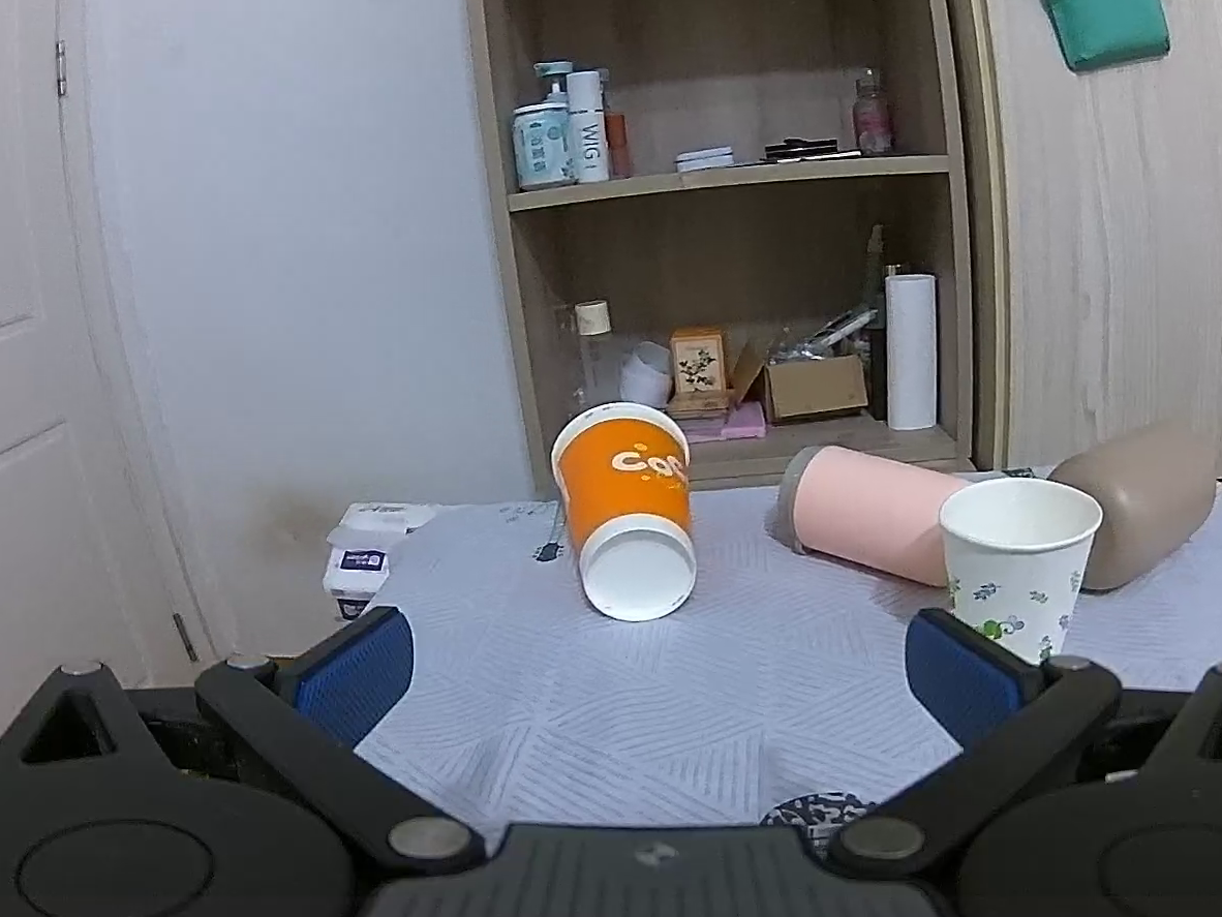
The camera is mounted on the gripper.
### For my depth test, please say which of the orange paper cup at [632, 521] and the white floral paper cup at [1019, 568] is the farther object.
The orange paper cup

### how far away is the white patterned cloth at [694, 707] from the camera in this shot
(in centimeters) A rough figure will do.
32cm

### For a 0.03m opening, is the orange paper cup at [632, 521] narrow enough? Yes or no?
No

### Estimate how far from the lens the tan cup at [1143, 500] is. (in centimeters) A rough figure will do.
33cm

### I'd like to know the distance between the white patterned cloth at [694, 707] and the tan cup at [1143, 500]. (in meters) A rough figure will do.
0.25m

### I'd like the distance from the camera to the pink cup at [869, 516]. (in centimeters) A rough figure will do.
39cm

